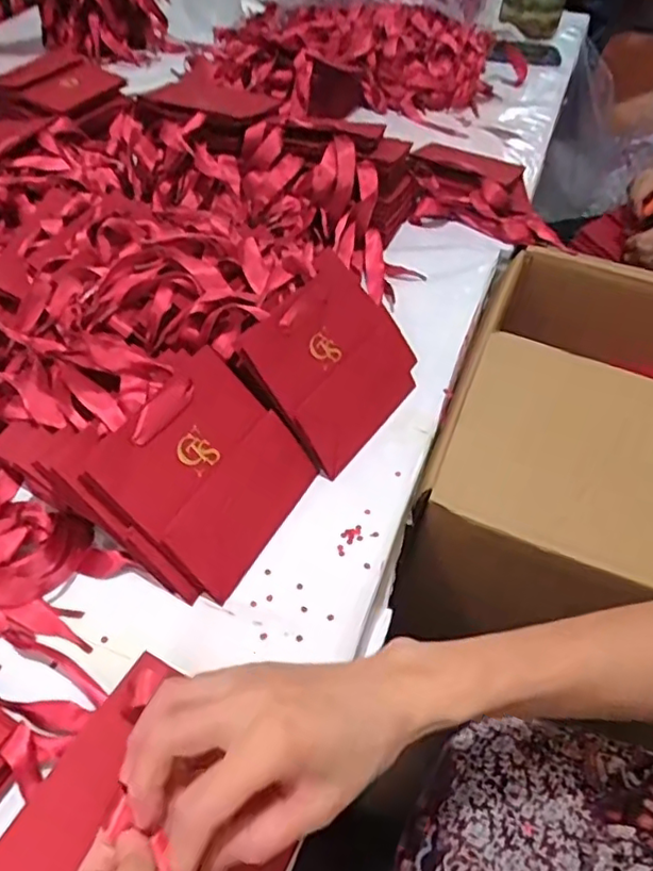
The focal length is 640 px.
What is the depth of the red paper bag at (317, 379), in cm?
55.6
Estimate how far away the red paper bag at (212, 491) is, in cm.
47.4
